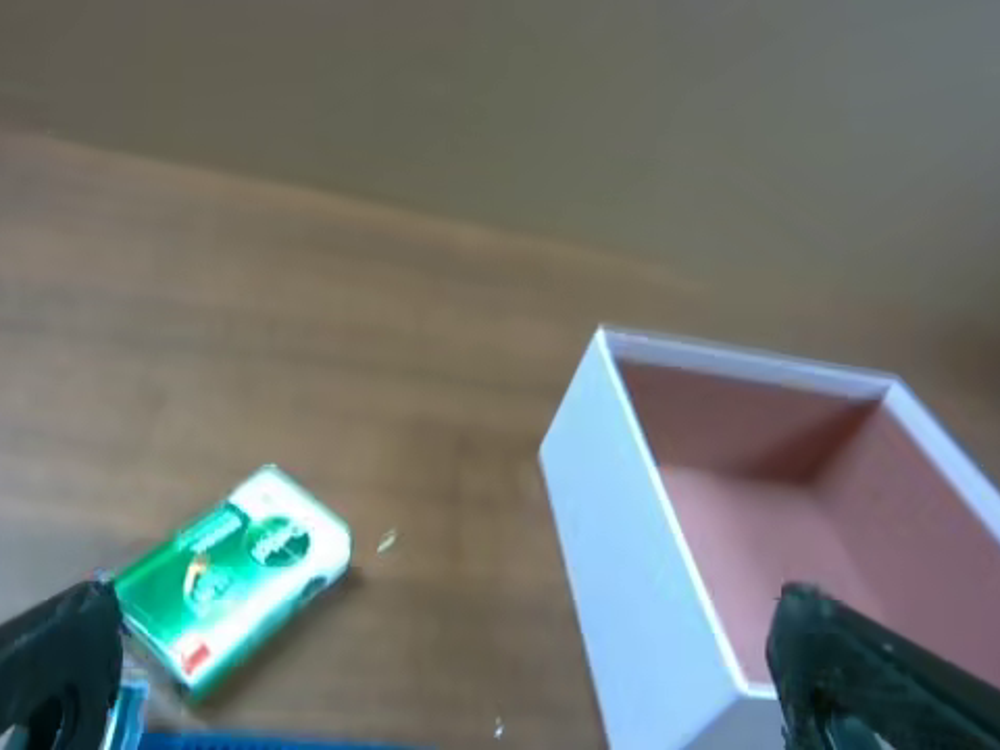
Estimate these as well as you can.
> What's the depth to the green soap packet @ (213, 590) in inches? Format: JSON
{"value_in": 10.2}
> How long is it, the green soap packet @ (213, 590) in inches? Format: JSON
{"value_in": 3.5}
> How wide must the gripper open to fit around the green soap packet @ (213, 590) in inches? Format: JSON
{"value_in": 2.2}
